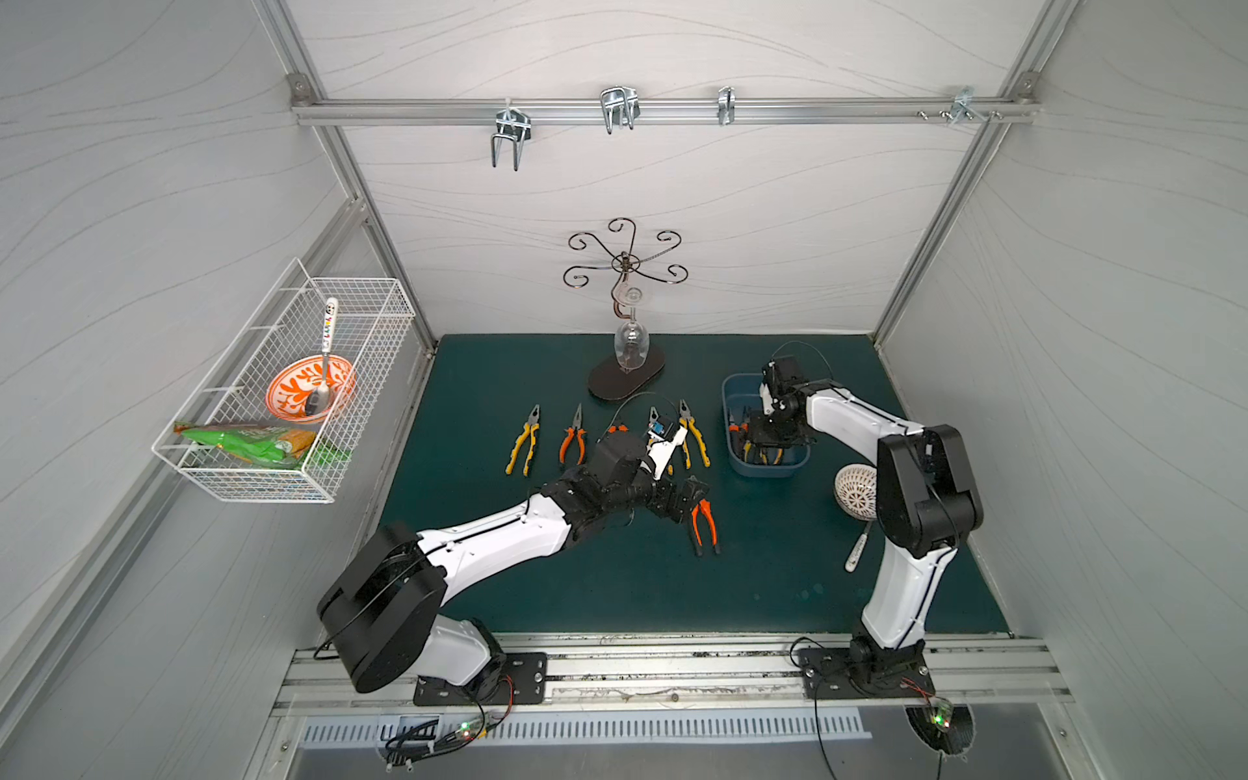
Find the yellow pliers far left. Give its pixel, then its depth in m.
(531, 428), 1.043 m
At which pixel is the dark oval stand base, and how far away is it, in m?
(610, 383), 1.120 m
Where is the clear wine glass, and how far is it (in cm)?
(630, 344), 97.7 cm
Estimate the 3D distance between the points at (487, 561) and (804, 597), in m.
0.594
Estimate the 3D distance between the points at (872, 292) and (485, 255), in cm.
93.7
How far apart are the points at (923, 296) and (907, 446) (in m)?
0.742
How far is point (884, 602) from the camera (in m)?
0.629
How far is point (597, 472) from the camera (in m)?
0.640
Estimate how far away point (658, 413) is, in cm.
107.2
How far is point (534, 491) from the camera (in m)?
0.609
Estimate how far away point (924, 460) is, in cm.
57.0
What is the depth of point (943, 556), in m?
0.546
